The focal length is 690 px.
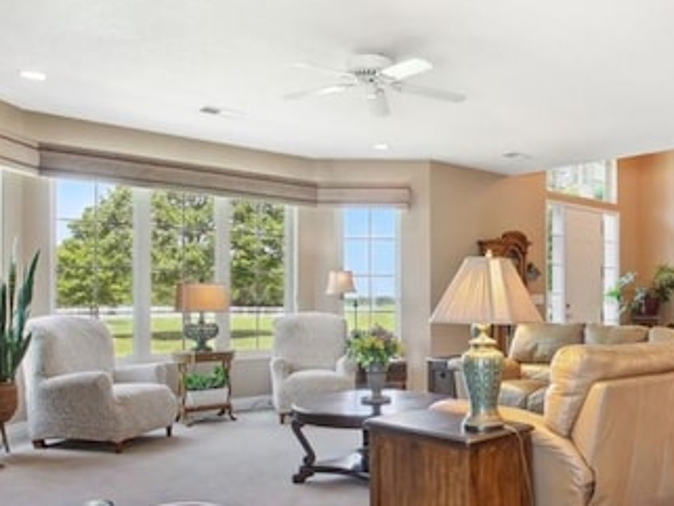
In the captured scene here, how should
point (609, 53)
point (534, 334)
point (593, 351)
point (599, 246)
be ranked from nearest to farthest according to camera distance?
point (593, 351) < point (609, 53) < point (534, 334) < point (599, 246)

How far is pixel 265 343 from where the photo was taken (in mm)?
7243

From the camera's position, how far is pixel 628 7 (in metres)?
3.21

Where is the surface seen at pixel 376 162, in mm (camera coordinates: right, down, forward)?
(454, -949, 7350)

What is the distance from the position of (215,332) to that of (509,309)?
4085 millimetres

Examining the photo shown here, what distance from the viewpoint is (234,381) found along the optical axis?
6972 mm

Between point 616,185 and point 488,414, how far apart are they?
26.9 ft

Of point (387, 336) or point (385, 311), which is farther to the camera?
point (385, 311)

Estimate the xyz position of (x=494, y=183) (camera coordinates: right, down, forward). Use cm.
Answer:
(184, -81, 781)

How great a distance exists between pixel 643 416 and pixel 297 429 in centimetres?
220

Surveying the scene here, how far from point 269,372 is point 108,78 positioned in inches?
130

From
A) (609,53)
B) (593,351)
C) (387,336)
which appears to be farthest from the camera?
(387,336)

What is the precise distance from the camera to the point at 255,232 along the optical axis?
286 inches

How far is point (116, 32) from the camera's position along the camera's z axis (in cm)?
410

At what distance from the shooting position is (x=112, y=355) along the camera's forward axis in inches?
234

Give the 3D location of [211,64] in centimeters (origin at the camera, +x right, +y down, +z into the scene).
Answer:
(-74, -116, 452)

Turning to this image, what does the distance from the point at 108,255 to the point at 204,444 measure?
209 cm

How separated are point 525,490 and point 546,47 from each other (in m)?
2.48

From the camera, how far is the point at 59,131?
6214mm

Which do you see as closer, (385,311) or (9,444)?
(9,444)

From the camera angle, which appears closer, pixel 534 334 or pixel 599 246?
pixel 534 334

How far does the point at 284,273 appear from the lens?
292 inches

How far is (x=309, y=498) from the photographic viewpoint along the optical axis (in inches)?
154
